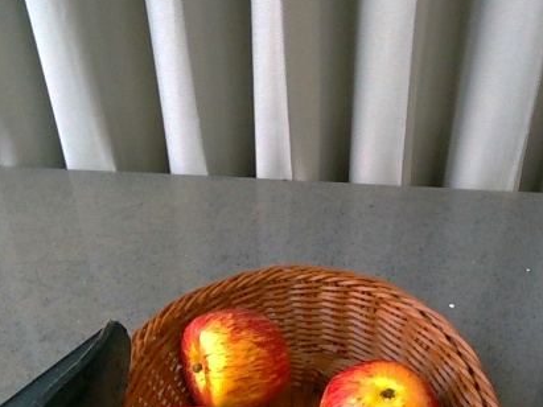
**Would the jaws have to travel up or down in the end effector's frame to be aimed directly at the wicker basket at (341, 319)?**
down

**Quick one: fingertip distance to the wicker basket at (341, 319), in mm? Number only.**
300

